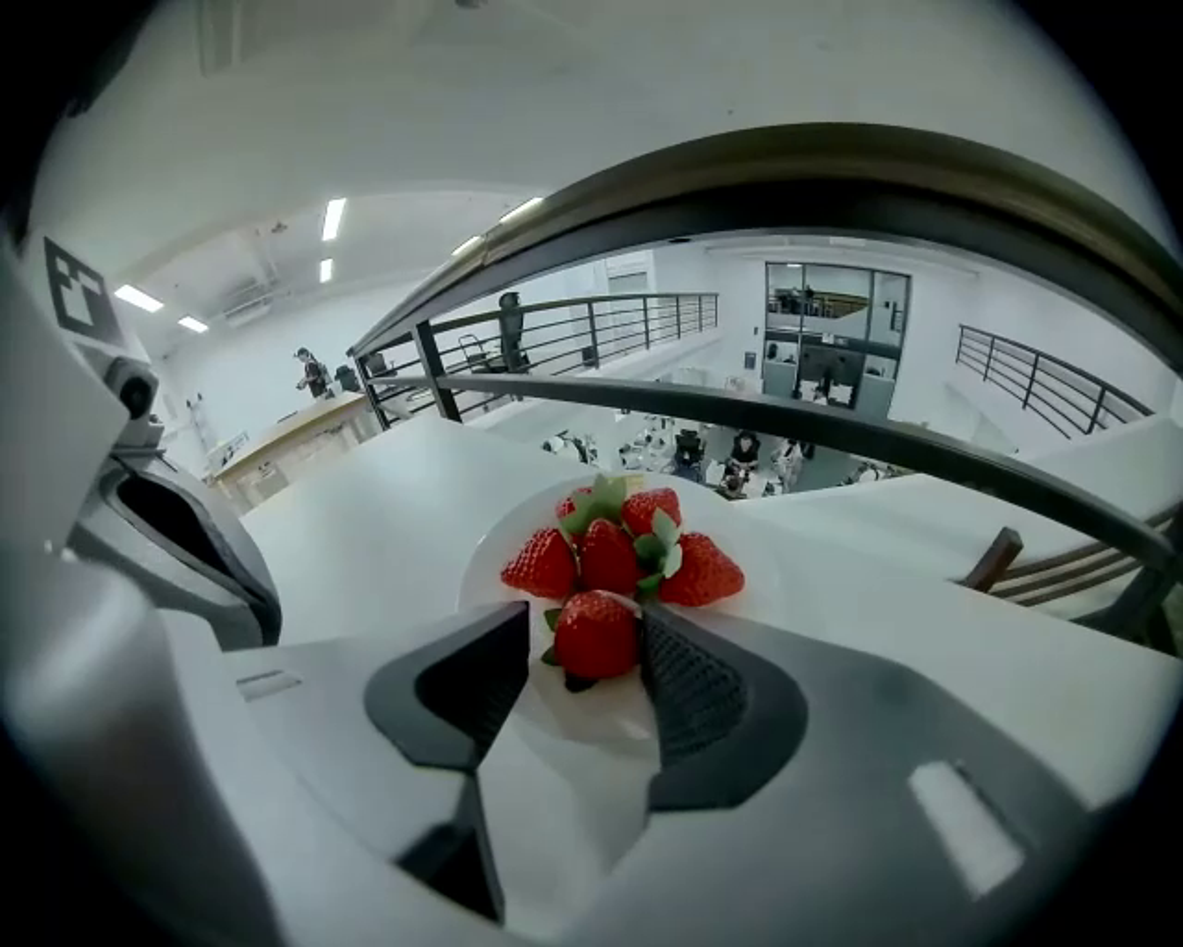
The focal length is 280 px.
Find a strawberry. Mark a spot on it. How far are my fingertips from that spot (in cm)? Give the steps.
Where the fingertips would meet: at (570, 602), depth: about 10.7 cm
Strawberry: at (540, 570), depth: about 12.4 cm
Forward = object depth - fingertip depth = 12.4 - 10.7 = 1.7 cm
Right of the fingertips: about -1.5 cm
Down from the fingertips: about -0.7 cm
Straight-line distance = sqrt(forward^2 + right^2 + down^2) = sqrt(1.7^2 + (-1.5)^2 + (-0.7)^2) = 2.4 cm
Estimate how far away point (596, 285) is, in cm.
471.0
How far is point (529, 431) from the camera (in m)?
2.923
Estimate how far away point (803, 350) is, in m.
5.362
